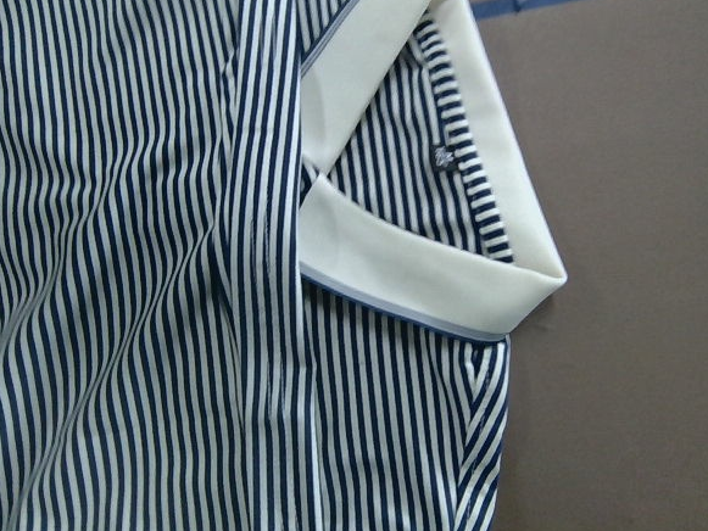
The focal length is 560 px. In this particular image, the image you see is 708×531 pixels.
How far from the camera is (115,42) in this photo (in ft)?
0.993

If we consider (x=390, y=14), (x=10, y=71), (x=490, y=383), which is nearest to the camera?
(x=490, y=383)

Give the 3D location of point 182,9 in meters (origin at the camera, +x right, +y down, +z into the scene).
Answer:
(-0.092, -0.137, 0.301)

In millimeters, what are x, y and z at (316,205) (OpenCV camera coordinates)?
(-18, -29, 272)

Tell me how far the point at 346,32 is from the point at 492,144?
93mm

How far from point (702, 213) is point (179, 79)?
0.267m

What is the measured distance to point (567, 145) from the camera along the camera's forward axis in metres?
0.273

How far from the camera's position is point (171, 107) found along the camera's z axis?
29.4 cm

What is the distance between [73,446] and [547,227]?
252 millimetres

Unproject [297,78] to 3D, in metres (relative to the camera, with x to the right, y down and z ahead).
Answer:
(-0.028, -0.093, 0.282)

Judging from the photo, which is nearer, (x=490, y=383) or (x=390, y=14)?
(x=490, y=383)

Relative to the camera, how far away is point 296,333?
26.3 centimetres

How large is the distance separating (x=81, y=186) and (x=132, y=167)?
3.1 centimetres

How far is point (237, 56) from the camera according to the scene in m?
0.289

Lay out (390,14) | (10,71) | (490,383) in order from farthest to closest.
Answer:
(10,71) → (390,14) → (490,383)

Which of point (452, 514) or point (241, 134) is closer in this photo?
point (452, 514)

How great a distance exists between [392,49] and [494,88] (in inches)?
2.09

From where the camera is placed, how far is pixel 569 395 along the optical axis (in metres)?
0.260

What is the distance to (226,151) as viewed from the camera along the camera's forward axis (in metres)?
0.282

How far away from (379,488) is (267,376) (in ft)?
0.237

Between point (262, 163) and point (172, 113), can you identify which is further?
point (172, 113)

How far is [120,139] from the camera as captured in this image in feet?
0.969

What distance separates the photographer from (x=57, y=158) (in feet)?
0.973
